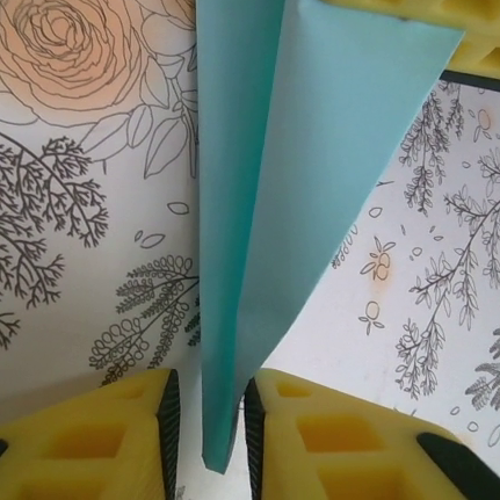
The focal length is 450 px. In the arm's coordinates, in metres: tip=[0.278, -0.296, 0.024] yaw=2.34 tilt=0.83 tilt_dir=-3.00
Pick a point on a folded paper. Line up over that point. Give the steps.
Folded paper: at (294, 151)
Where the gripper would land: (212, 387)
Offset right in the image: about 0.008 m
Offset up in the image: about 0.047 m
Image right, in the arm's axes = (cos(yaw), sin(yaw)) = (cos(2.34), sin(2.34)) = (-0.696, 0.718)
Image up, in the arm's axes = (-sin(yaw), cos(yaw)) = (-0.718, -0.696)
Move = offset right * image right + offset up * image up = 0.008 * (-0.696, 0.718) + 0.047 * (-0.718, -0.696) = (-0.039, -0.027) m
Goal = tip + move = (0.278, -0.296) + (-0.039, -0.027) = (0.239, -0.323) m
Distance to move = sqrt((-0.039)^2 + (-0.027)^2) = 0.047 m
Lined up already (within 0.02 m)? 0.047 >= 0.02, so no
